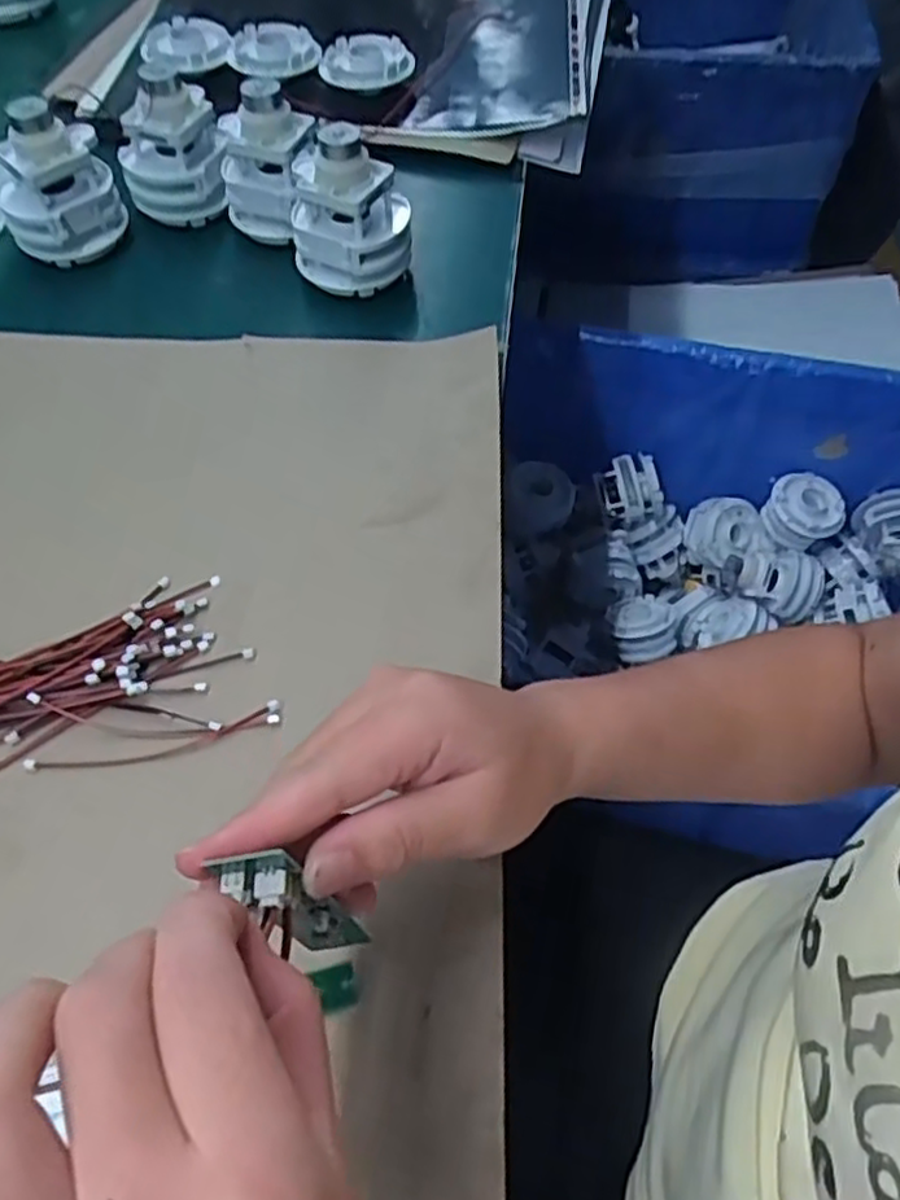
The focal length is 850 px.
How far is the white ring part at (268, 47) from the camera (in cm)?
61.7
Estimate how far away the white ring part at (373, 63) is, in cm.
59.8
